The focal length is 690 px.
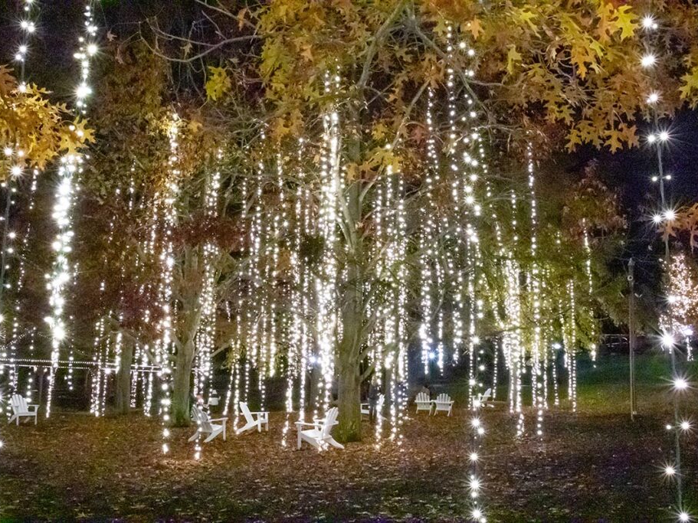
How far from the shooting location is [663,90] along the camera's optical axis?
8.05 m

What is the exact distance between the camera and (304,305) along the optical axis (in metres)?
16.7

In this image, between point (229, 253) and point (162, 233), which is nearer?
point (162, 233)

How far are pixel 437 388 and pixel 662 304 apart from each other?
36.1 feet

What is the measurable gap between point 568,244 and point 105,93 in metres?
11.4

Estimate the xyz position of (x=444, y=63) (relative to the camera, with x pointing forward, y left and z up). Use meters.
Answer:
(9.60, -1.34, 2.77)

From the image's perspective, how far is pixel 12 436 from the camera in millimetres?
14726

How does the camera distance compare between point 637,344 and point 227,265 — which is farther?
point 637,344

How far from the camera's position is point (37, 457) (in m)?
11.7

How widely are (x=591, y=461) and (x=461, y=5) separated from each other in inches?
300

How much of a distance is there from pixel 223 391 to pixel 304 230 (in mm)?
18720

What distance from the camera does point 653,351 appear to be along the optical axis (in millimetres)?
35753

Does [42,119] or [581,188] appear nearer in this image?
[42,119]

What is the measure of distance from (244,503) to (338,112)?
6.07 meters

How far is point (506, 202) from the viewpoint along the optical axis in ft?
52.7

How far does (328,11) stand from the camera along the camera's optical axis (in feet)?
27.1

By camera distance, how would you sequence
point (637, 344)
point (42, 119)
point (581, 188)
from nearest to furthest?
point (42, 119)
point (581, 188)
point (637, 344)

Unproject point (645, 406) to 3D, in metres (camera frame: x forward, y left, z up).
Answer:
(19.88, -8.50, -4.16)

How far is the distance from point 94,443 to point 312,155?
7.34 m

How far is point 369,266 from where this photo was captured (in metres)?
13.7

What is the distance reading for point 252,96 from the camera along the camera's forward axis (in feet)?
42.7

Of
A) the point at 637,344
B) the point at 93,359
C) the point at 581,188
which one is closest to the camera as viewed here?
the point at 581,188

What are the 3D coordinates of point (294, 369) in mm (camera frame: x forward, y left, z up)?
(27859, 2220, -4401)
